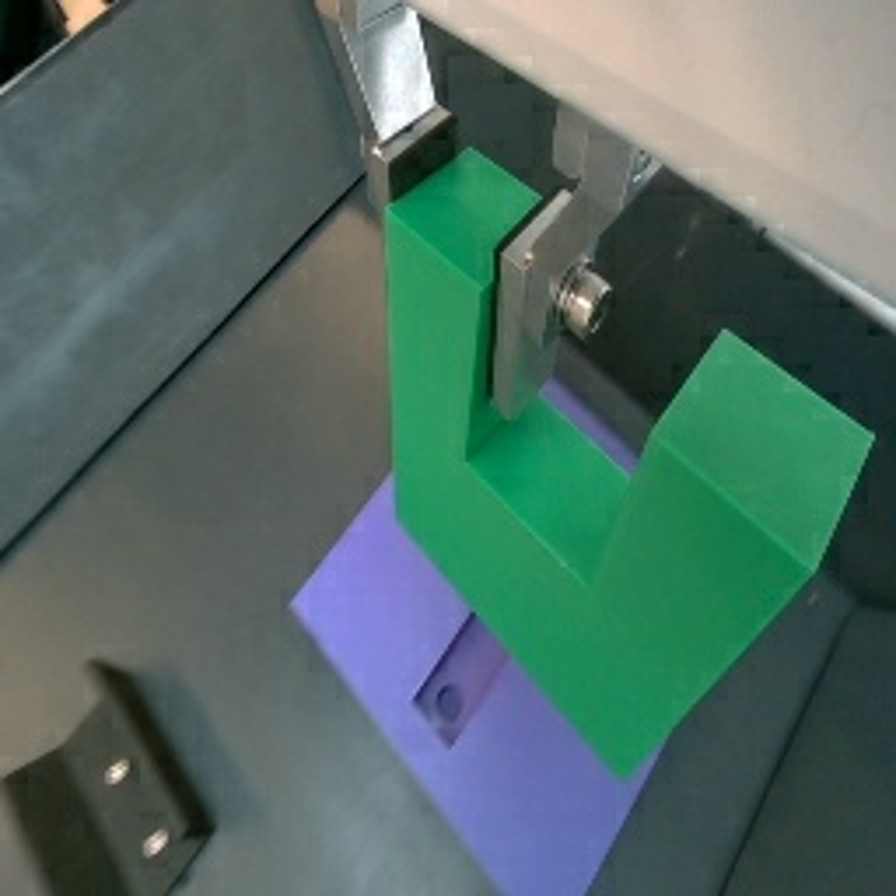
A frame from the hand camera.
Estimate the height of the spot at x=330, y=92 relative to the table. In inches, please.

About 2.0 in.

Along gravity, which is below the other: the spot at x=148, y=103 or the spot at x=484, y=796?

The spot at x=484, y=796.

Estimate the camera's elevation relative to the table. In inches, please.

About 16.8 in.

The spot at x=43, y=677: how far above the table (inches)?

About 0.0 in.

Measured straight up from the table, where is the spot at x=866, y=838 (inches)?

About 1.9 in.

